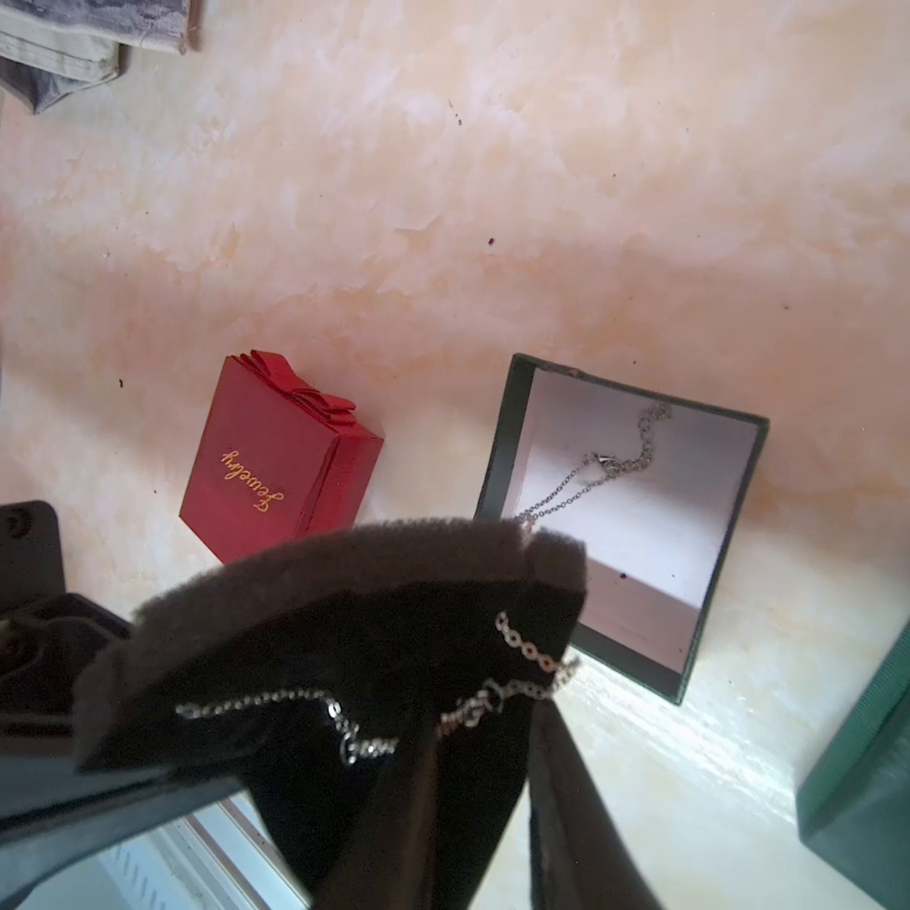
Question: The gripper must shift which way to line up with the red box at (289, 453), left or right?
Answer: left

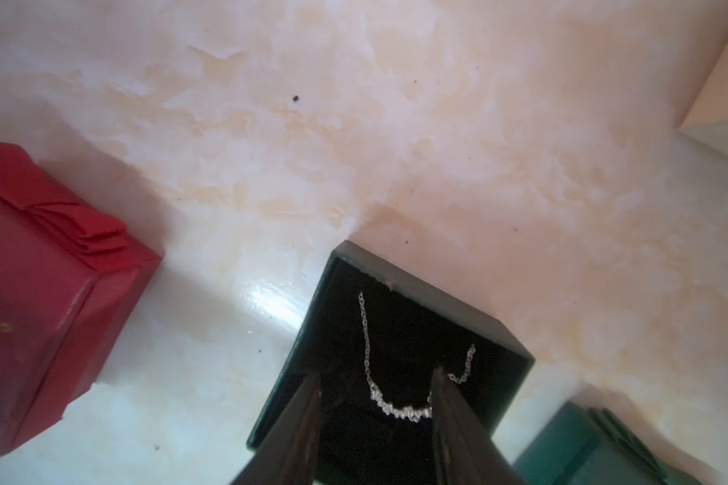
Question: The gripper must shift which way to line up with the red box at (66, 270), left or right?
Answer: left

